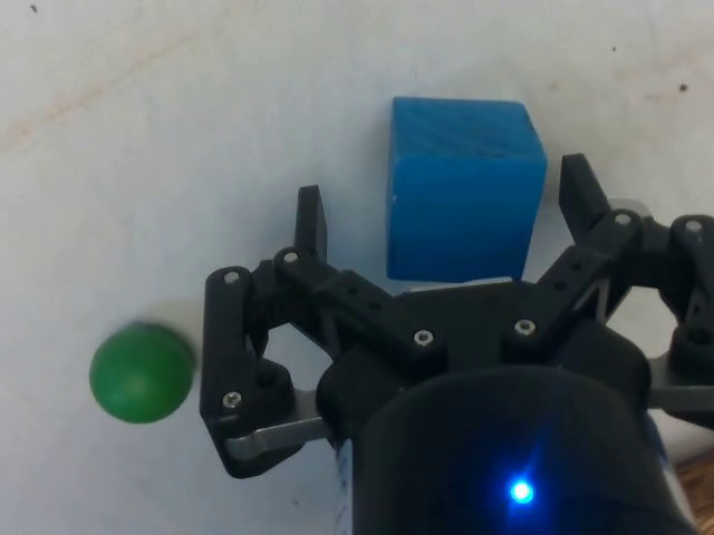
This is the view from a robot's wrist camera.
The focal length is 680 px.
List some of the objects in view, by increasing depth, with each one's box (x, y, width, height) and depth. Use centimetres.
- blue wooden cube: [387, 97, 160, 185], 21.3 cm
- green ball: [89, 323, 105, 101], 28.9 cm

